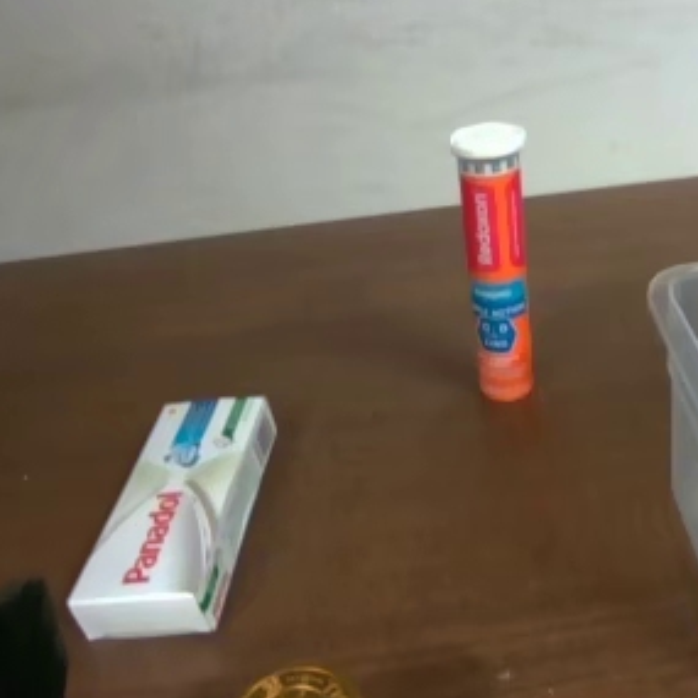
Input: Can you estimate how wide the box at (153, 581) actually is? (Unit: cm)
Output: ~5 cm.
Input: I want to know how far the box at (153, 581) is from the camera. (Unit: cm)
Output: ~29 cm.
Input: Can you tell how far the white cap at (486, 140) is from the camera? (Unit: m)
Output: ~0.34 m.
